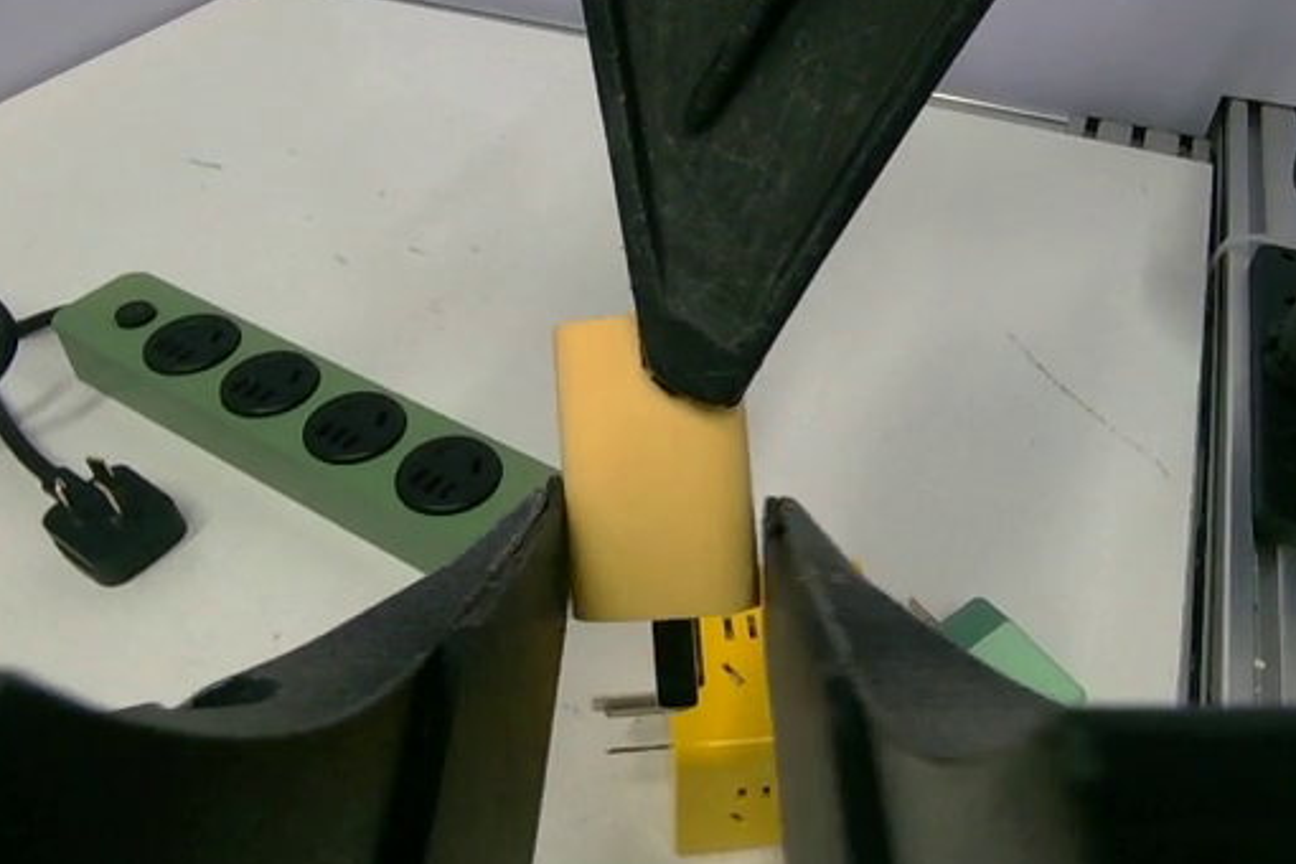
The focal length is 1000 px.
I'd like the distance from the camera to the green power strip.
Answer:
34.9 centimetres
Please work out how wide the plug near (108, 519) is.
Answer:
4.4 centimetres
Find the depth of the plug near (108, 519).
Answer:
34.2 centimetres
